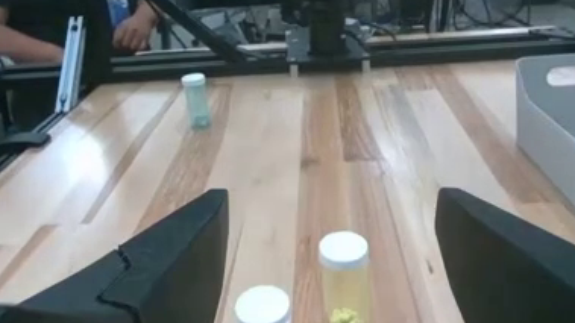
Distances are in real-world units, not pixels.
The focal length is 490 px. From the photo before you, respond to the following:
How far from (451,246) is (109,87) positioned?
713 millimetres

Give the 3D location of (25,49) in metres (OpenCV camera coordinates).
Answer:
(-0.437, -0.187, 0.799)

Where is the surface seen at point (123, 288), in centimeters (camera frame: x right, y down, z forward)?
(-2.1, 1.6, 6.4)

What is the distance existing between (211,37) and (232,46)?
0.113ft

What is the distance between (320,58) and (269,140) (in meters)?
0.227

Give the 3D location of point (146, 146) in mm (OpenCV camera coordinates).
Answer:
(-158, -18, 550)

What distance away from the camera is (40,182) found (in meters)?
0.495

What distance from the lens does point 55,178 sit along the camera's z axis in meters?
0.499

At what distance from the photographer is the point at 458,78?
2.164 feet

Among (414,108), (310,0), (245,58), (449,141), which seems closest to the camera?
(449,141)

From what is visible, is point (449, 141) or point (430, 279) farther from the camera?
point (449, 141)

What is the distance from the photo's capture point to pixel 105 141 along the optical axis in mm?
567

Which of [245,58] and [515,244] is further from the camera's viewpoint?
[245,58]

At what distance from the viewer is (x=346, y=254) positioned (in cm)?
27.2

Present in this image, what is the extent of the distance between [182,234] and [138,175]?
1.416 feet

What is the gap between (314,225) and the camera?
400 millimetres

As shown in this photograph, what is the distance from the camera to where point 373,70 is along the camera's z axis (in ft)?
2.323

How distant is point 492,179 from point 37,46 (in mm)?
740

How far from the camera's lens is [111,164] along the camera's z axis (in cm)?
51.6

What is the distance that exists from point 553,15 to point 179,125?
12.646 ft

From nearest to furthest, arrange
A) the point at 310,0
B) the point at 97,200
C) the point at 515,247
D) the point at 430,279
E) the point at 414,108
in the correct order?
the point at 515,247 < the point at 430,279 < the point at 97,200 < the point at 414,108 < the point at 310,0

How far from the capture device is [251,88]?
0.681 metres

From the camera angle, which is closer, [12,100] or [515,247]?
[515,247]
